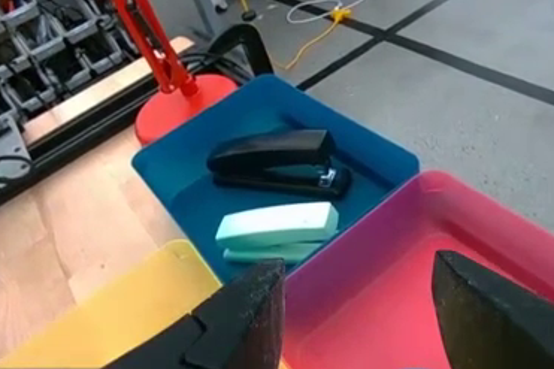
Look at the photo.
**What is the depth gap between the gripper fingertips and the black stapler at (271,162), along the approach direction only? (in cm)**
36.2

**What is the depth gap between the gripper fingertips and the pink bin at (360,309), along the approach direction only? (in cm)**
23.2

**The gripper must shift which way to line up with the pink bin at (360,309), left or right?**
right

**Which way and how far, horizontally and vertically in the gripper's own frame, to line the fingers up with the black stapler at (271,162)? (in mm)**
51 to the left, 87 down

